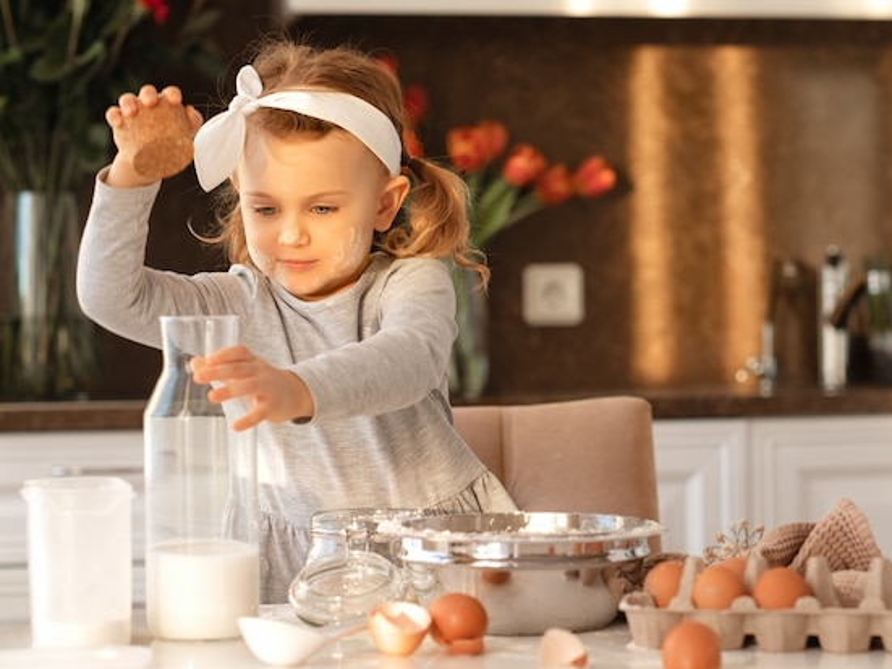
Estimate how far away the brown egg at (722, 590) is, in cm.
197.3
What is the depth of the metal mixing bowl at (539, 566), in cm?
205.7
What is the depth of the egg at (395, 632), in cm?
195.8
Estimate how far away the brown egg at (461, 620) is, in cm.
197.2
